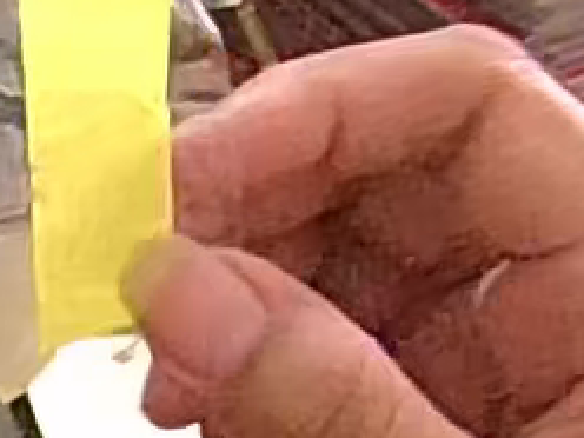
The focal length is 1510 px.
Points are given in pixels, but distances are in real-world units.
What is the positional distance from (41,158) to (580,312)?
0.263ft

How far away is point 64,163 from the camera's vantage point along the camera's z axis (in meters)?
0.208

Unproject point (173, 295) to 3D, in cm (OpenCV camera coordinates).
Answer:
(-1.7, 1.1, 21.3)

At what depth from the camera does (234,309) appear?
0.698 ft

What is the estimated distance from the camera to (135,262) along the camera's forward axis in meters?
0.214

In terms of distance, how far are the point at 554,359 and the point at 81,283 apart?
69 mm

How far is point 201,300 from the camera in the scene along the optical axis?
0.213 meters

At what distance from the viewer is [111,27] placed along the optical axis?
0.199 meters

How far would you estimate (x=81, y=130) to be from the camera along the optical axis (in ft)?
0.679

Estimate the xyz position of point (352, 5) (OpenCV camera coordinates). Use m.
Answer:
(0.027, -0.099, 0.721)

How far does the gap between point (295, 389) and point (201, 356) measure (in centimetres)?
1.4

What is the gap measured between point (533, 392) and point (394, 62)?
2.06 inches

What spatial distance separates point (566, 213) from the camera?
0.223 meters

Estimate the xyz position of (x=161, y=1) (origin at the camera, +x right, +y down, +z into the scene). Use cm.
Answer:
(-1.7, -2.8, 19.8)

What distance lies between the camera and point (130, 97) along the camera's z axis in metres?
0.206

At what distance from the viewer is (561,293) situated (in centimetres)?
22.6

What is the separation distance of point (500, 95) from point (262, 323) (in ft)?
0.157
